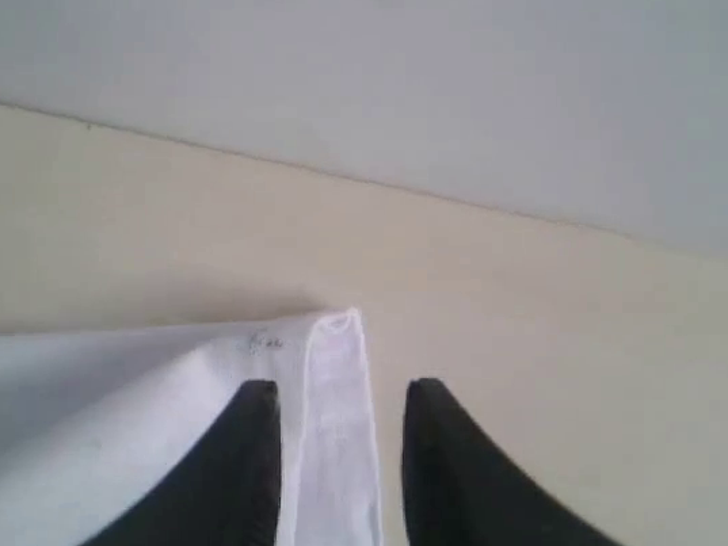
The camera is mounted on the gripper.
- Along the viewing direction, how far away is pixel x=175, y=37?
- 236 mm
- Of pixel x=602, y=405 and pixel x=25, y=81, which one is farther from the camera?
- pixel x=25, y=81
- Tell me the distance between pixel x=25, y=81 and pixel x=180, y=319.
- 134 mm
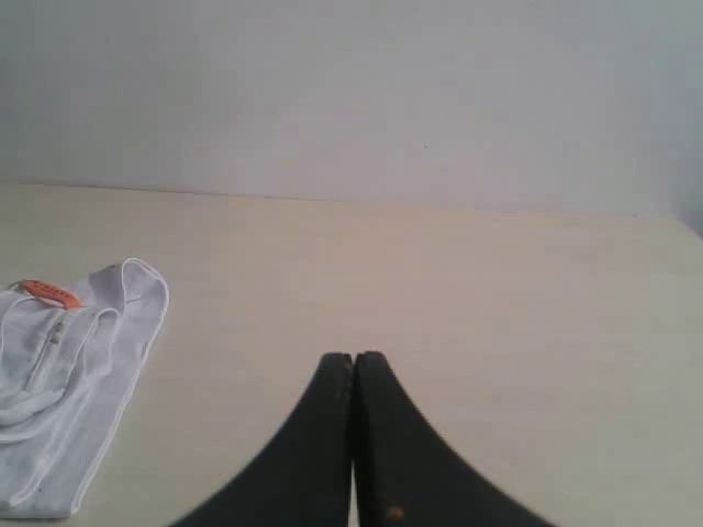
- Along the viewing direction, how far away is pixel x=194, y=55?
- 614 mm
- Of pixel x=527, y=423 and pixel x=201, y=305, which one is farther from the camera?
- pixel x=201, y=305
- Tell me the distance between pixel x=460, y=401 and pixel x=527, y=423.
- 48 mm
